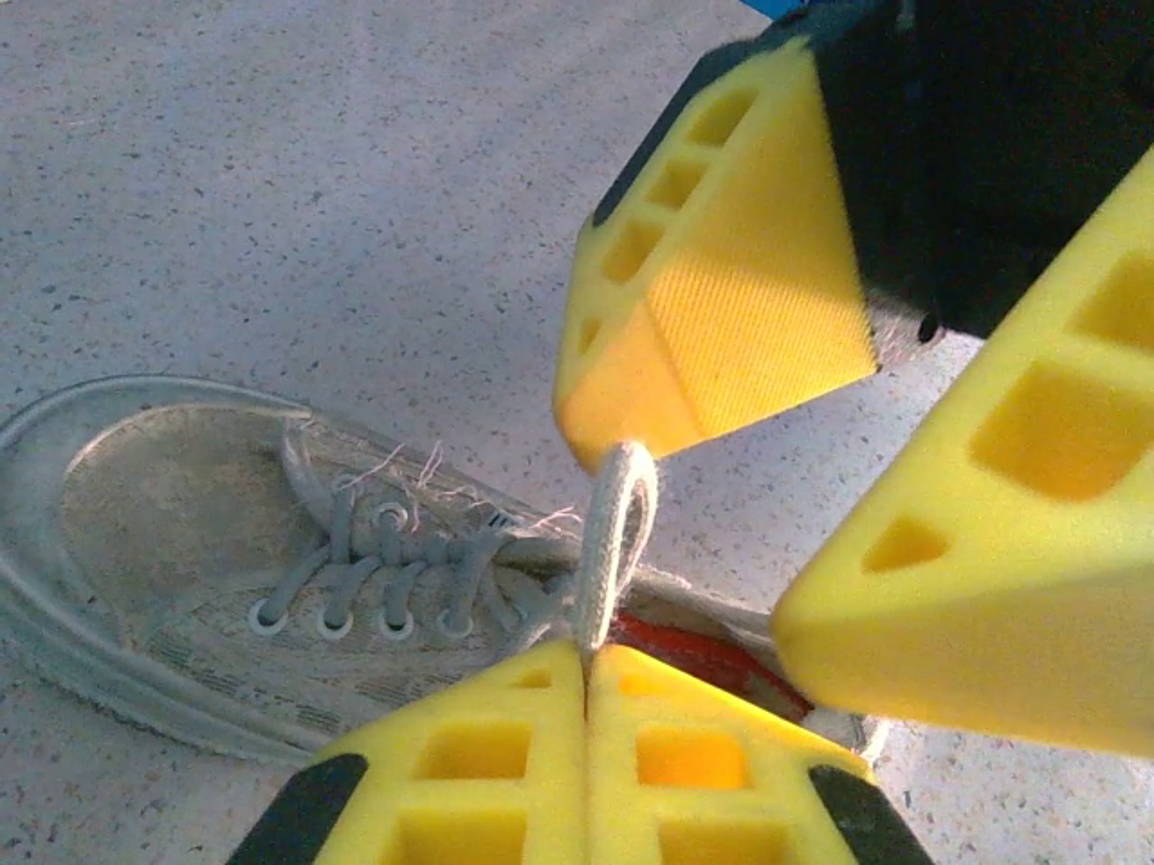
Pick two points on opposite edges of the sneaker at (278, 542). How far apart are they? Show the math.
Physical size ≈ 8.9 cm
Opposite edges: (212, 748), (320, 415)
Size in the image = √((320 − 212)² + (748 − 415)²) = 350 px
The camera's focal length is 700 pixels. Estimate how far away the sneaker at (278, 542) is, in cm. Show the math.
Distance from the camera = focal length × physical size ÷ size in the image = 700 × 8.9 ÷ 350 = 17.8 cm
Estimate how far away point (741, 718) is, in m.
0.071
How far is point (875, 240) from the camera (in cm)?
11.3
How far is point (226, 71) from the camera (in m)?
0.337
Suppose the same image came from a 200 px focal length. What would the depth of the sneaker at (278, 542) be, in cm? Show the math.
Distance from the camera = focal length × physical size ÷ size in the image = 200 × 8.9 ÷ 350 = 5.1 cm
